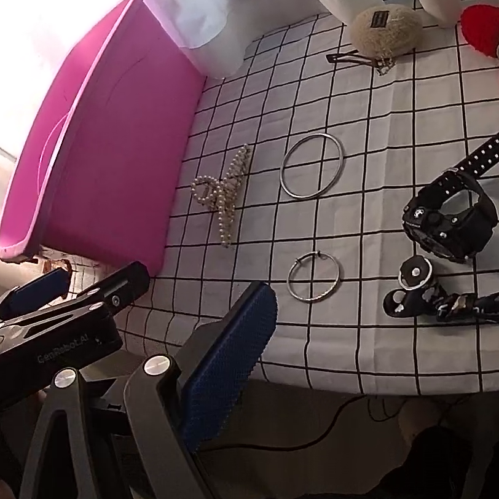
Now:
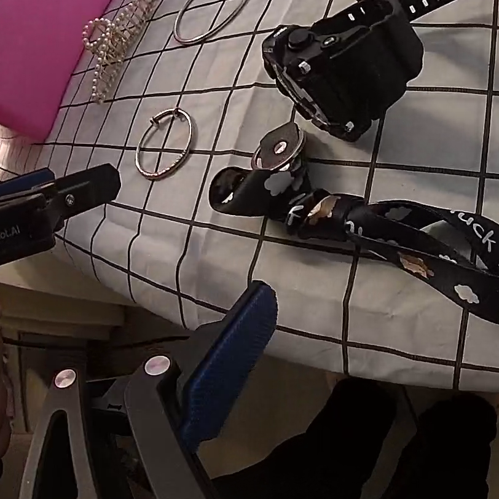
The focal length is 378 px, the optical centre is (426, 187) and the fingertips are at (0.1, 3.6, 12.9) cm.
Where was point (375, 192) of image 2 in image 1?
[480, 288]
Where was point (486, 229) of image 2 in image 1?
out of view
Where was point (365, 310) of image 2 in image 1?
[489, 351]
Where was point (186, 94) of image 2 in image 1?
[319, 239]
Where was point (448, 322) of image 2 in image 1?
out of view
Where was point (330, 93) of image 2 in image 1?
[456, 245]
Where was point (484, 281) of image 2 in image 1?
out of view
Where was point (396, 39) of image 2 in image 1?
[484, 209]
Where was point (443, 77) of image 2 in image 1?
out of view
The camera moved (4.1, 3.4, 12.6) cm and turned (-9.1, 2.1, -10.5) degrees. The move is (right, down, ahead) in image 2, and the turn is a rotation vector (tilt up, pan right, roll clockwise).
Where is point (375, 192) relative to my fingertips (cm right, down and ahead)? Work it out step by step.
Match in image 1: (480, 288)
Lens distortion: small
Corrected for the turn = (480, 288) rotated by (9.1, -2.1, 10.5) degrees = (451, 232)
Disparity in x = 451 − 375 = 76 px
Pixels from centre = 451 − 426 = 25 px
Depth = (focal length × move right − pixels from centre × move ahead) ÷ disparity = (378 × 4.1 − 25 × 12.6) ÷ 76 = (1549.8 − 315) ÷ 76 = 1234.8 ÷ 76 = 16.2 cm
Right of the camera = (x − centre x) × depth ÷ focal length = (375 − 426) × 16.2 ÷ 378 = -2.2 cm
Down from the camera = (y − centre y) × depth ÷ focal length = (192 − 187) × 16.2 ÷ 378 = 0.2 cm
Offset = (right, down, depth) − fingertips = (-2.2, 0.2, 16.2) − (0.1, 3.6, 12.9) = (-2.3, -3.4, 3.3) cm
Between the fingers? no
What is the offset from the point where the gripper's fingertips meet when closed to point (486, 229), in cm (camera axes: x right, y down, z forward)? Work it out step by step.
Match in image 1: out of view, so can't triangulate
Depth ≈ 13.9 cm
Right of the camera = (x − centre x) × depth ÷ focal length = (486 − 426) × 13.9 ÷ 378 = 2.2 cm
Down from the camera = (y − centre y) × depth ÷ focal length = (229 − 187) × 13.9 ÷ 378 = 1.5 cm
Offset = (right, down, depth) − fingertips = (2.2, 1.5, 13.9) − (0.1, 3.6, 12.9) = (2.1, -2.1, 1.0) cm
Between the fingers? maybe
